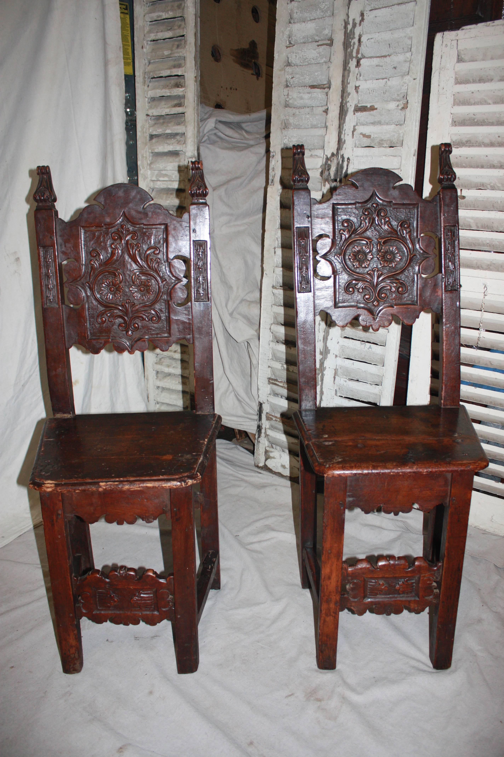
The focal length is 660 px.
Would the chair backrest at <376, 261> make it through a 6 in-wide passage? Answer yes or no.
no
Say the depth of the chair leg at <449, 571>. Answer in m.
1.309 m
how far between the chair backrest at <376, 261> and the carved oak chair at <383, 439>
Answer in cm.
40.1 cm
